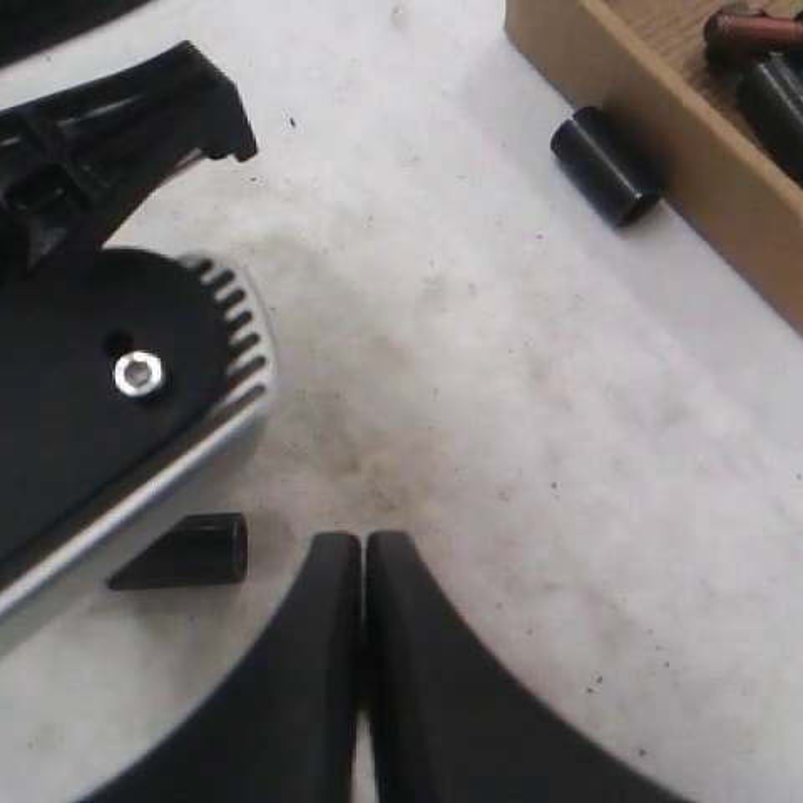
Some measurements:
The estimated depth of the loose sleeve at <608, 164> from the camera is 241 mm.
